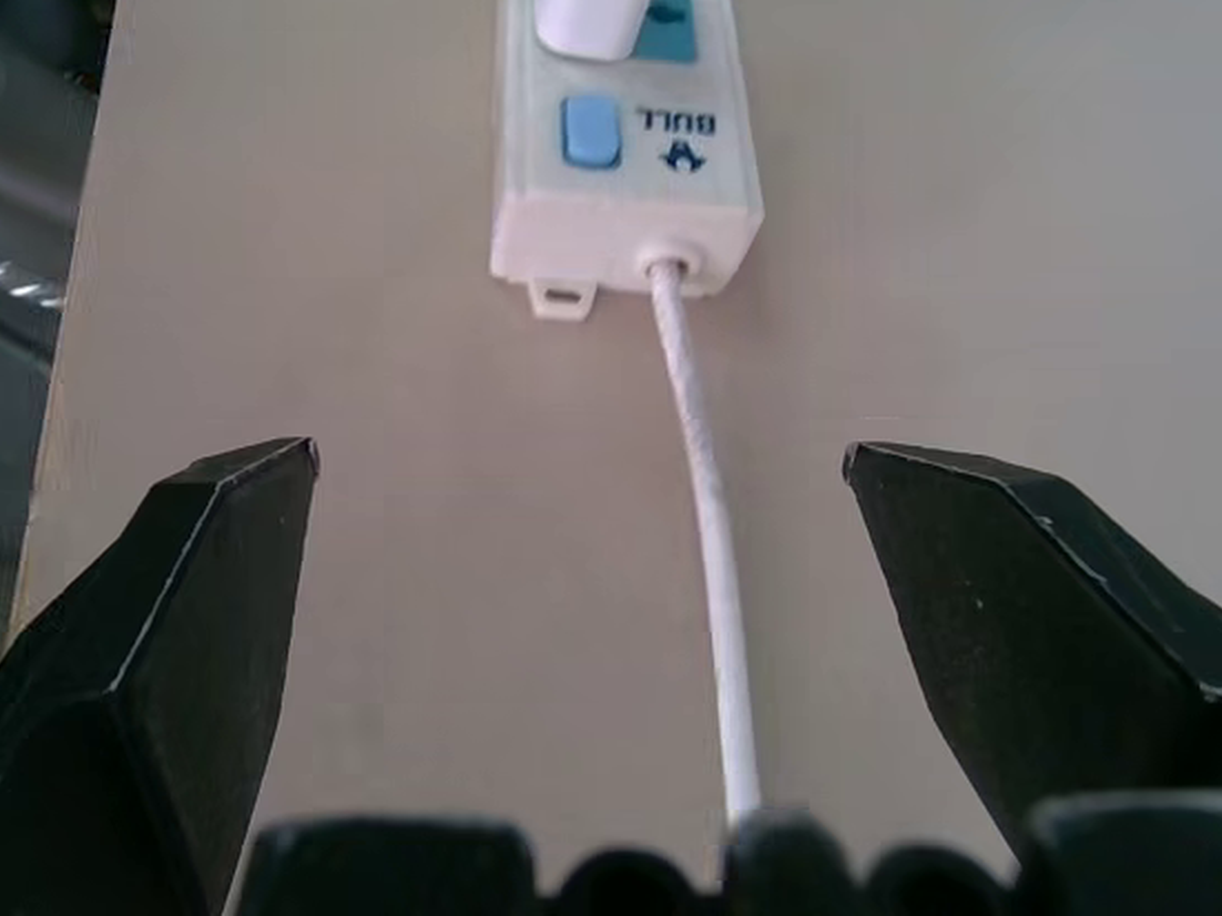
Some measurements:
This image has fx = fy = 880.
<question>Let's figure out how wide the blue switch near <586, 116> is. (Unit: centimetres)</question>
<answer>1.3 centimetres</answer>
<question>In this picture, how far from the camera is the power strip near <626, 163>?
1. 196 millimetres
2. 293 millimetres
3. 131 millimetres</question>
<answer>1. 196 millimetres</answer>
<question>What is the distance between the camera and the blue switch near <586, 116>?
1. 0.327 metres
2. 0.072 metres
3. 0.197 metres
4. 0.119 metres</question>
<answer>3. 0.197 metres</answer>
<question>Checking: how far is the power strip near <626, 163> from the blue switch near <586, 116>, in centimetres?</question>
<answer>1.4 centimetres</answer>
